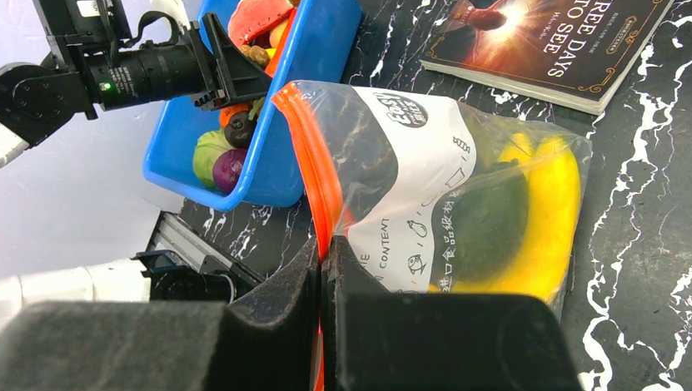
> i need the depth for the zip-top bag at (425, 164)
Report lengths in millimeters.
Around 147 millimeters.
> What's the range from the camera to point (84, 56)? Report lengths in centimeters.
Around 34.4 centimeters.
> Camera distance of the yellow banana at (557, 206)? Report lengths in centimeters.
Around 24.5 centimeters.
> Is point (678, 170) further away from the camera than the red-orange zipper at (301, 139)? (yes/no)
Yes.
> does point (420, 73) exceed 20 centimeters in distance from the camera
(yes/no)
Yes.
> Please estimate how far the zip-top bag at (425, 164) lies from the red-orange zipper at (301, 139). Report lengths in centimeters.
Around 5.1 centimeters.
